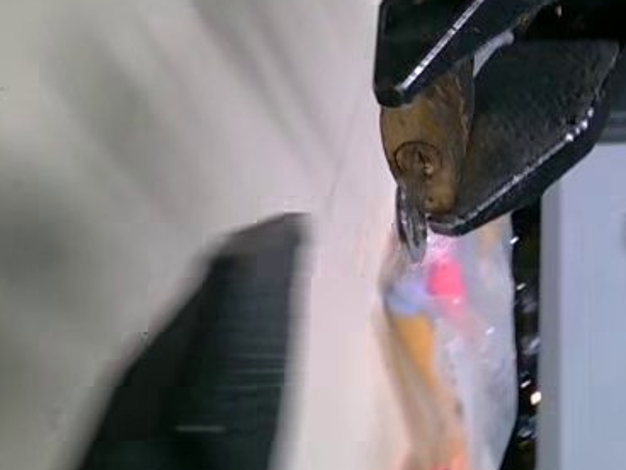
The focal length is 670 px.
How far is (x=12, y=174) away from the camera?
0.444ft

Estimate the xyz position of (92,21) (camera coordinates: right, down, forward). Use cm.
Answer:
(-5.3, -5.1, 16.2)

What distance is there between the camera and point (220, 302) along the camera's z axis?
7.7 centimetres

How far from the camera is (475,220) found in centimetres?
11.7

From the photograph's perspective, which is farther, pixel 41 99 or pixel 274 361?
pixel 41 99

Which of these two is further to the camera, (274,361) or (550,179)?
(550,179)

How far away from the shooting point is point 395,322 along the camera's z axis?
349 mm

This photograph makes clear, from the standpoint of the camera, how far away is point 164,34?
0.190m

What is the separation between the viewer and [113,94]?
0.544ft

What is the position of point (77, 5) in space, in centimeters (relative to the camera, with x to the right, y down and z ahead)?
(-5.5, -5.4, 15.7)

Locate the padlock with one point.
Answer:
[427, 147]

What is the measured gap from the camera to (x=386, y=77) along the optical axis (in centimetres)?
8.7

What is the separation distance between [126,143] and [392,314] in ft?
0.690

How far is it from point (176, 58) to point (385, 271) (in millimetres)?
191

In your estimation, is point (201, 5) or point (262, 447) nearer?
point (262, 447)

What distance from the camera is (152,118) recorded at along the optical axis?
180mm

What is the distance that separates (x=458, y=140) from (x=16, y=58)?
92 mm

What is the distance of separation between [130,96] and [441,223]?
9.5 cm

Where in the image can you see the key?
(409, 223)
